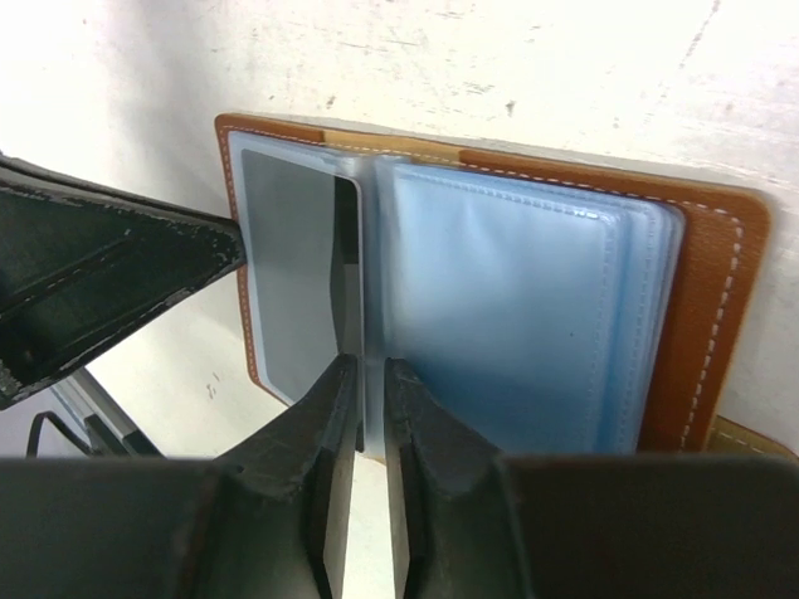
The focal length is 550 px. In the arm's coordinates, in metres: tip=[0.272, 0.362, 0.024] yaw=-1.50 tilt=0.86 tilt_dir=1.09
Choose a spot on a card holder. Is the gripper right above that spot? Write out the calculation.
Card holder: pixel (722, 210)
Going straight down, the gripper lands at: (378, 362)
Gap right in the image ≈ 0.071 m
Gap up in the image ≈ 0.058 m
Image right, in the arm's axes = (cos(yaw), sin(yaw)) = (cos(-1.50), sin(-1.50)) = (0.071, -0.997)
Image up, in the arm's axes = (-sin(yaw), cos(yaw)) = (0.997, 0.071)
Move = gap right * image right + gap up * image up = 0.071 * (0.071, -0.997) + 0.058 * (0.997, 0.071) = (0.063, -0.067) m
Goal = tip + move = (0.272, 0.362) + (0.063, -0.067) = (0.335, 0.295) m
Distance to move = sqrt(0.063^2 + (-0.067)^2) = 0.092 m
Lined up (within 0.02 m)? 0.092 >= 0.02, so no
